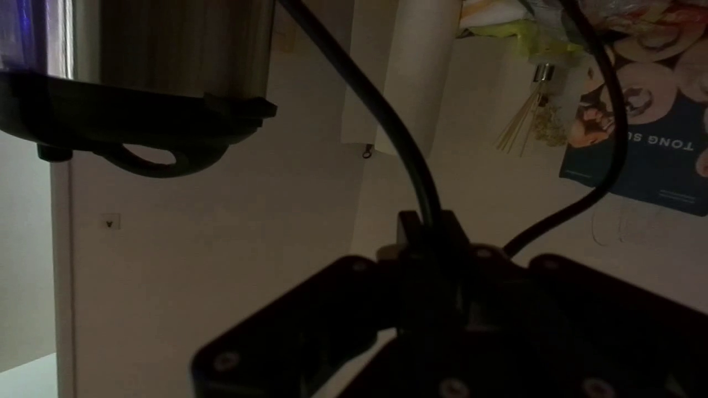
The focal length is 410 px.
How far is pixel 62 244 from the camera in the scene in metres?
1.304

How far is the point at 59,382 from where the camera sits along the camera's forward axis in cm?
145.0

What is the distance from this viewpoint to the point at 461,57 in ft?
3.333

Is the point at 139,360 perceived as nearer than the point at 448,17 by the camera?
No

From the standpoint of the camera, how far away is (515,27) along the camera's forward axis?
0.642 meters

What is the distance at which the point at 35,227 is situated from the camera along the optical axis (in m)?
1.709

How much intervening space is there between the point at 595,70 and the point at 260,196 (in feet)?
3.919

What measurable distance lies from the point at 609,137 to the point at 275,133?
43.81 inches

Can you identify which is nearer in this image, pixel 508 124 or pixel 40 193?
pixel 508 124

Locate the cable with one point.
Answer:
[383, 110]

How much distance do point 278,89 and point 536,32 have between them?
3.228 ft

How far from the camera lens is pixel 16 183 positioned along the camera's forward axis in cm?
162.7

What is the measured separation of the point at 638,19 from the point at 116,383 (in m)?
1.883

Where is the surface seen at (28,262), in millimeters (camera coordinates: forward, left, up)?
(1742, 1406, -270)

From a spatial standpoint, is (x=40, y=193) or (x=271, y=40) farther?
(x=40, y=193)

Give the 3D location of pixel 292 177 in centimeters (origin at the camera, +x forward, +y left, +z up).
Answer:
(158.5, 24.8, 8.9)

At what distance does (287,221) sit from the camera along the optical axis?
1.650 m

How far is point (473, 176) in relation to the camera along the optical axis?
100.8 cm
